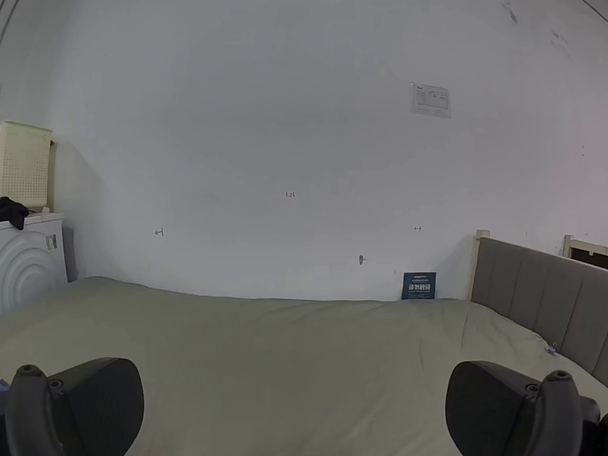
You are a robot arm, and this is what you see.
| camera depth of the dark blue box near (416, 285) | 1247 mm. |
